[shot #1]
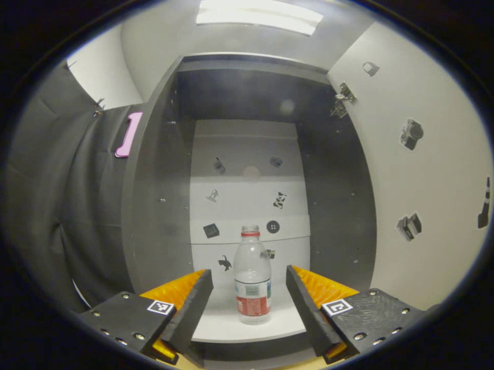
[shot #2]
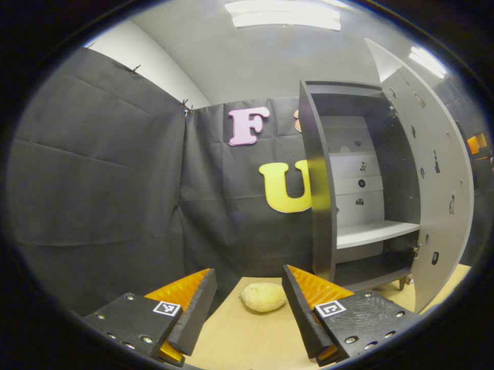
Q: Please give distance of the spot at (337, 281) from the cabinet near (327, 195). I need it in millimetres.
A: Around 406 millimetres.
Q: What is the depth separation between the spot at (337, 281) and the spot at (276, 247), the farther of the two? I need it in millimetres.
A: Around 401 millimetres.
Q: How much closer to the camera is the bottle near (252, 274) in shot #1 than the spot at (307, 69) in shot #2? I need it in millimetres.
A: 1432 millimetres.
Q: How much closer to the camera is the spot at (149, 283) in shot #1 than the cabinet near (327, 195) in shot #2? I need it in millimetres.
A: 309 millimetres.
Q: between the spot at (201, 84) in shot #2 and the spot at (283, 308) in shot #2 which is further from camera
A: The spot at (201, 84) in shot #2.
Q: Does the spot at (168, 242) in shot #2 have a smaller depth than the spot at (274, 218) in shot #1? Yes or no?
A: No.
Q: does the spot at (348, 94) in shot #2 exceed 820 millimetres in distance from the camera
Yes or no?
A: No.
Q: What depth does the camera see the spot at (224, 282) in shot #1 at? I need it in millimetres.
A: Around 402 millimetres.
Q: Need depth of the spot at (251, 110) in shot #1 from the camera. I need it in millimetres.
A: Around 507 millimetres.
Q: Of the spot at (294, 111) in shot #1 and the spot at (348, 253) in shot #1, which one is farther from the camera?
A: The spot at (294, 111) in shot #1.
